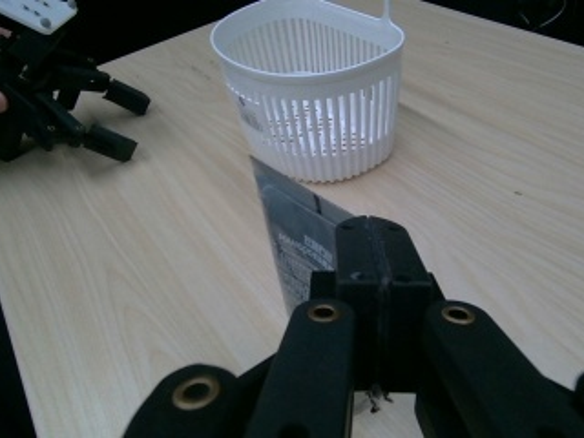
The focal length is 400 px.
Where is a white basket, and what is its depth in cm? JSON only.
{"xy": [311, 53], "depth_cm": 38.3}
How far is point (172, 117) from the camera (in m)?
0.427
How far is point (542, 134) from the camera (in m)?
0.351
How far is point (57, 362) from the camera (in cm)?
24.4
